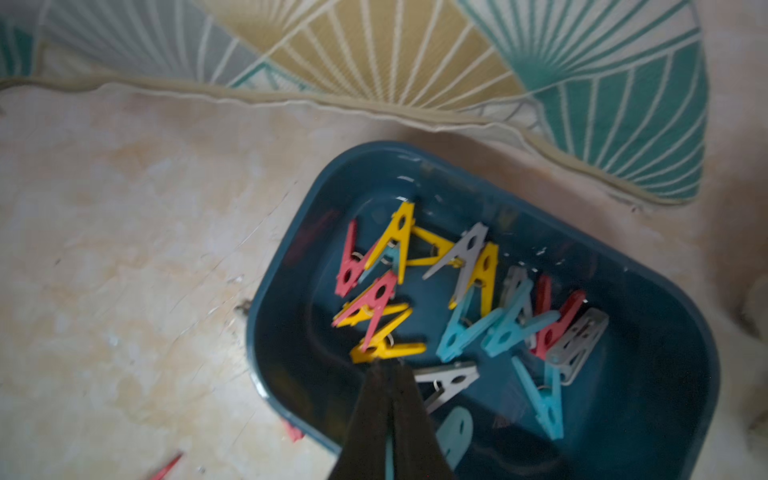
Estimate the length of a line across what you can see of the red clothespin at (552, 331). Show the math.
True span ~ 5.8 cm
Edge pixels: (535, 354), (583, 290)
Span in pixels = sqrt((583 - 535)**2 + (354 - 290)**2) = 80 px
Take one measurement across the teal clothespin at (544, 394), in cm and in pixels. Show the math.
True span ~ 2.4 cm
Edge pixels: (530, 401), (561, 387)
Span in pixels = sqrt((561 - 530)**2 + (401 - 387)**2) = 34 px
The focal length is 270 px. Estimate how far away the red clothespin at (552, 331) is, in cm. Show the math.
Distance from the camera = focal length * true span / span in pixels = 270 * 5.8 / 80 = 19.6 cm
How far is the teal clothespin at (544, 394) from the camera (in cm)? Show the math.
Distance from the camera = focal length * true span / span in pixels = 270 * 2.4 / 34 = 19.1 cm
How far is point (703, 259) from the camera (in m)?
0.211
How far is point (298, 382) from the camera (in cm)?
17.1
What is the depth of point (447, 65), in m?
0.122
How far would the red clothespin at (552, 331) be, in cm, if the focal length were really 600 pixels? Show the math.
Distance from the camera = focal length * true span / span in pixels = 600 * 5.8 / 80 = 43.5 cm
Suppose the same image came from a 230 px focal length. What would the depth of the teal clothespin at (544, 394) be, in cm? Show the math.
Distance from the camera = focal length * true span / span in pixels = 230 * 2.4 / 34 = 16.2 cm
